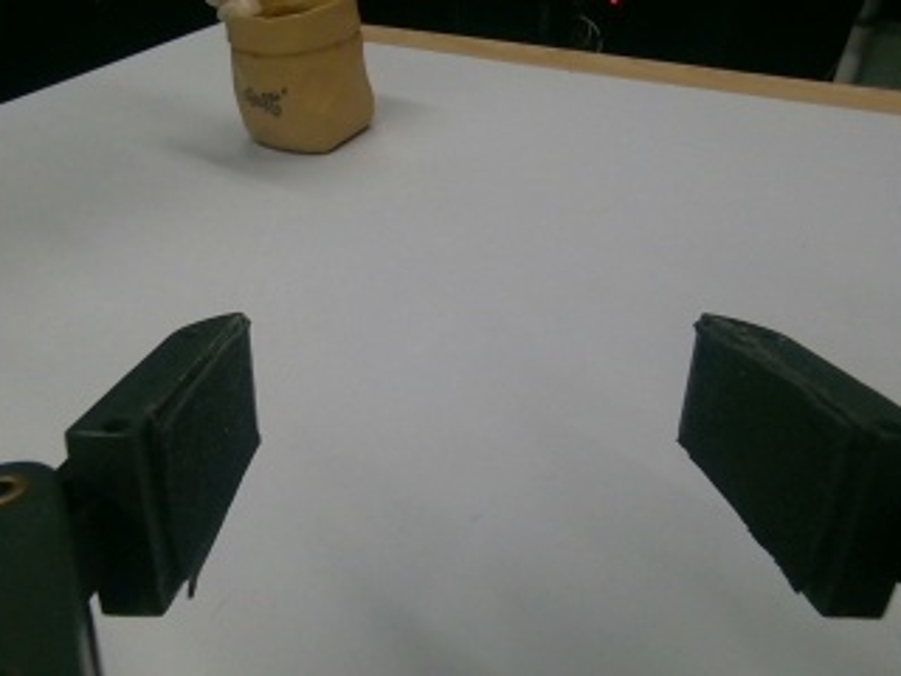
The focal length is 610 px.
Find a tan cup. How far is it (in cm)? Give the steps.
Position in the image: (299, 77)
Edge pixels: (234, 85), (365, 65)
Size in pixels = √((365 − 234)² + (85 − 65)²) = 133 px
Real size ≈ 7.7 cm
Distance = focal length × real size / size in pixels = 610 × 7.7 / 133 = 35.3 cm
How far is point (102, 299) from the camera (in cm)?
27.0
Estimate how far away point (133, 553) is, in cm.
7.0
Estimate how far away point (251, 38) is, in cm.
32.4
